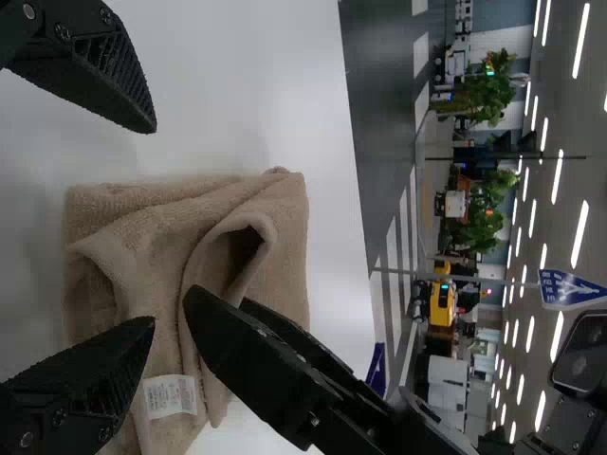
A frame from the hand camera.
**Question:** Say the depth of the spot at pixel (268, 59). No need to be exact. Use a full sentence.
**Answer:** Seen from the camera, the spot at pixel (268, 59) lies at a depth of 36 centimetres.

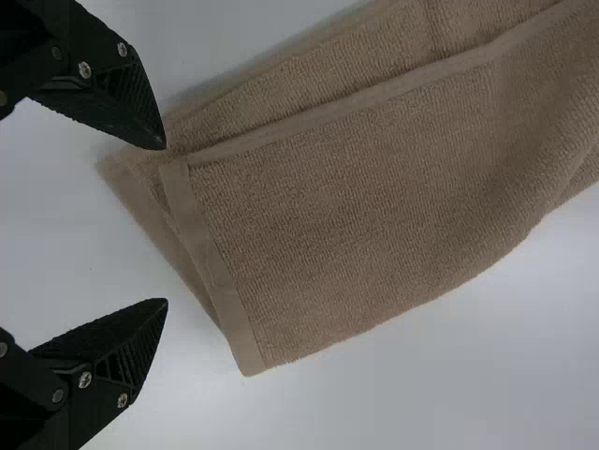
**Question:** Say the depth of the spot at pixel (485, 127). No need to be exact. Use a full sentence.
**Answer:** Seen from the camera, the spot at pixel (485, 127) lies at a depth of 23 centimetres.

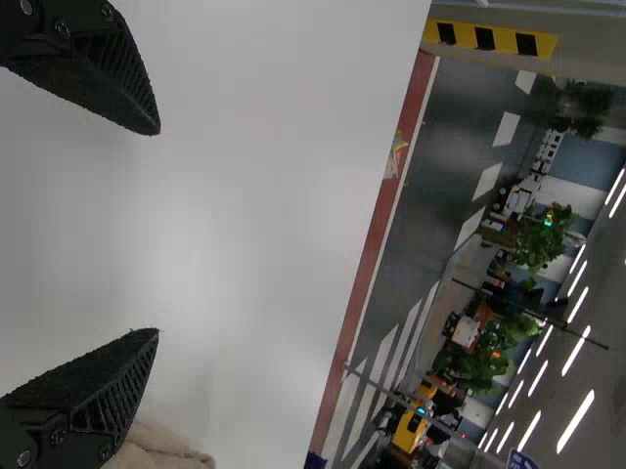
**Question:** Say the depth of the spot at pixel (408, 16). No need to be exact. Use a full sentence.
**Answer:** Seen from the camera, the spot at pixel (408, 16) lies at a depth of 46 centimetres.

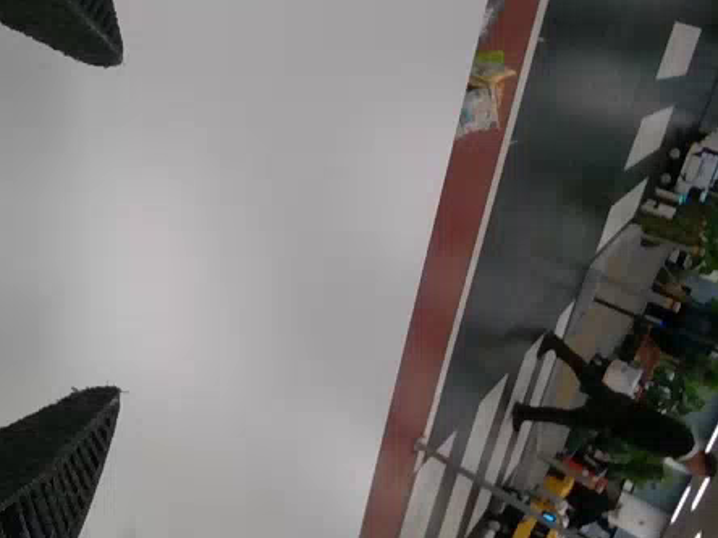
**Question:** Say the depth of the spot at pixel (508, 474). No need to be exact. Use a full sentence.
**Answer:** Seen from the camera, the spot at pixel (508, 474) lies at a depth of 725 centimetres.

